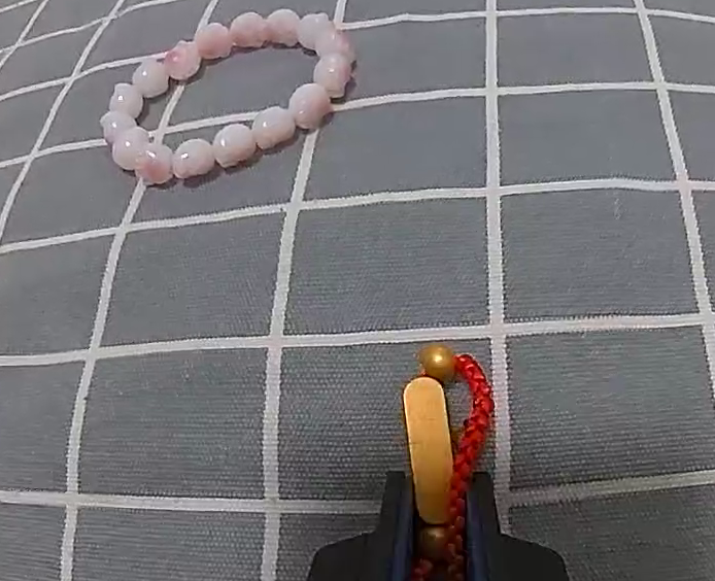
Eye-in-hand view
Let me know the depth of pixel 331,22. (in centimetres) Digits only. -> 18.5
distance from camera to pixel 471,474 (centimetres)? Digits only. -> 11.4
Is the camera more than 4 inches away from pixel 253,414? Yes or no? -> yes
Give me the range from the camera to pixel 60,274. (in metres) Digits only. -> 0.166
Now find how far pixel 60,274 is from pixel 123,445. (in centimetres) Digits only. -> 5.7
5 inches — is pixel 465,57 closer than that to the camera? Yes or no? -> no
